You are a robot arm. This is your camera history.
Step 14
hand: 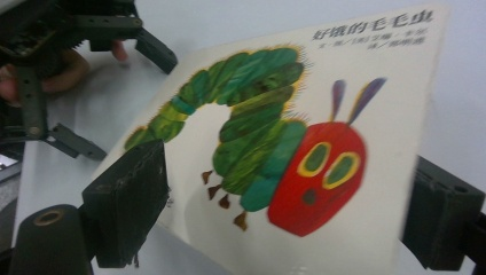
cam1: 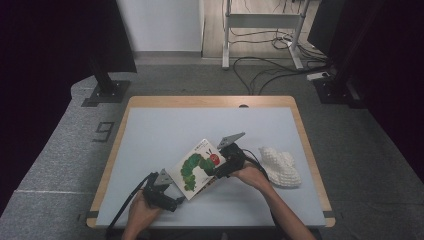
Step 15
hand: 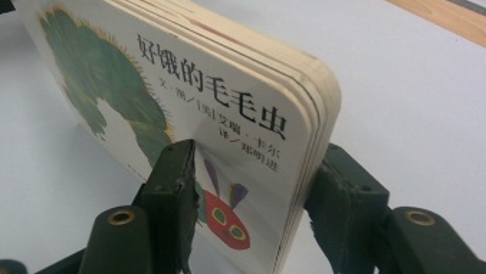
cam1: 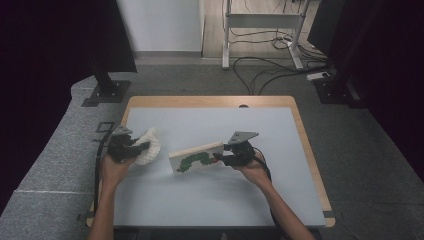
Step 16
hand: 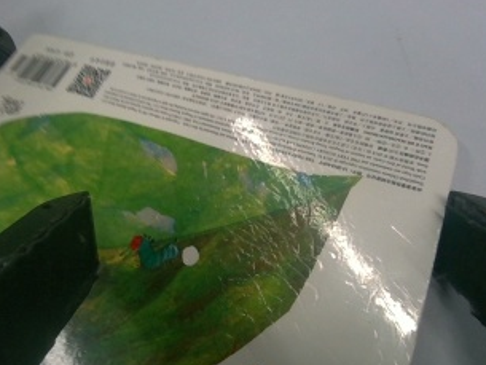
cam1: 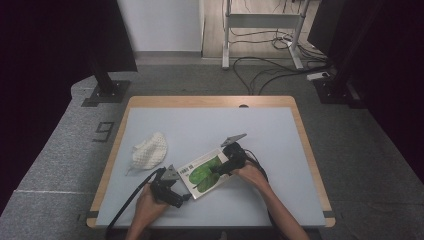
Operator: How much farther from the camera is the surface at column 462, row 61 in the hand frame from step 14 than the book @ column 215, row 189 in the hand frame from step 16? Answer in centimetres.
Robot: 7.1
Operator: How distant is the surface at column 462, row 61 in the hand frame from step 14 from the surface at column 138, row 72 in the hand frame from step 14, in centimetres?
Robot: 26.6
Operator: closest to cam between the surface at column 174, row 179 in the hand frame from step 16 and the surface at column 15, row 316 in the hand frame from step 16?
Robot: surface at column 15, row 316 in the hand frame from step 16
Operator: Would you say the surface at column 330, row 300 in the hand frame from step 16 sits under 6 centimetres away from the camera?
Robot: No.
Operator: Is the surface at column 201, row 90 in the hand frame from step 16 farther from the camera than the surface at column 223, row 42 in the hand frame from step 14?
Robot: No.
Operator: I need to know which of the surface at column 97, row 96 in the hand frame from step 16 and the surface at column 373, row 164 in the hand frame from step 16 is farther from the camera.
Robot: surface at column 97, row 96 in the hand frame from step 16
